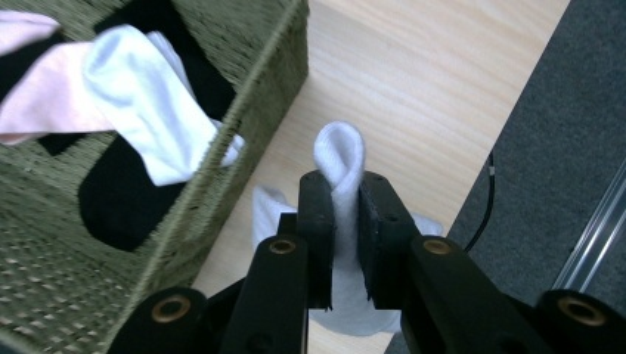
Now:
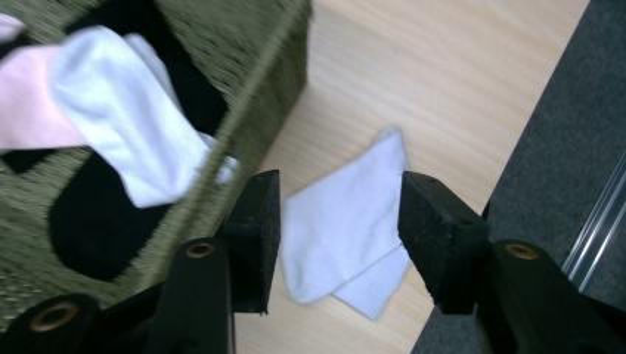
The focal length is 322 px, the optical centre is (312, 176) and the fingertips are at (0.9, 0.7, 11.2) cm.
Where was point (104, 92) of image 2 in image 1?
[129, 82]
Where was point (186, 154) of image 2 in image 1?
[199, 137]
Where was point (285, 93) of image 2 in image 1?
[287, 83]
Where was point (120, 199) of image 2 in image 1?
[141, 178]
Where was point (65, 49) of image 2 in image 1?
[96, 45]
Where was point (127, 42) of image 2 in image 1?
[149, 38]
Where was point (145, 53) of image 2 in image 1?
[164, 48]
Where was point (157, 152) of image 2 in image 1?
[174, 136]
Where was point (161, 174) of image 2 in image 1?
[177, 155]
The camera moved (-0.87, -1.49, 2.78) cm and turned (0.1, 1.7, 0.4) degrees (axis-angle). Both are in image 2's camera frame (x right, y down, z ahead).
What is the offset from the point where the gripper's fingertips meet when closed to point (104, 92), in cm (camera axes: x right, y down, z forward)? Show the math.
In image 1: (129, 82)
Lens distortion: small
Corrected for the turn = (129, 82) rotated by (-0.1, -1.7, -0.4) degrees = (116, 82)
Disparity in x = 116 - 104 = 12 px
Pixels from centre = 116 - 312 = -196 px
Depth = (focal length * move right - pixels from centre * move ahead) / disparity = (322 * (-0.87) - (-196) * 2.78) / 12 = (-280.14 - (-544.88)) / 12 = 264.74 / 12 = 22.1 cm
Right of the camera ~ -14.4 cm
Down from the camera ~ -5.9 cm
Offset = (right, down, depth) - fingertips = (-14.4, -5.9, 22.1) - (0.9, 0.7, 11.2) = (-15.3, -6.6, 10.9) cm
Would closing now pinch that exact spot? no
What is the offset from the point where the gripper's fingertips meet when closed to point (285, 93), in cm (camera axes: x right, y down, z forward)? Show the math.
In image 1: (287, 83)
Lens distortion: small
Corrected for the turn = (287, 83) rotated by (-0.1, -1.7, -0.4) degrees = (277, 84)
Disparity in y = 84 - 93 = -9 px, too small to triangulate
Estimated depth ~ 21.6 cm
Right of the camera = (x - centre x) * depth / focal length = (285 - 312) * 21.6 / 322 = -1.8 cm
Down from the camera = (y - centre y) * depth / focal length = (93 - 176) * 21.6 / 322 = -5.6 cm
Offset = (right, down, depth) - fingertips = (-1.8, -5.6, 21.6) - (0.9, 0.7, 11.2) = (-2.7, -6.3, 10.4) cm
Would closing now pinch that exact spot? no
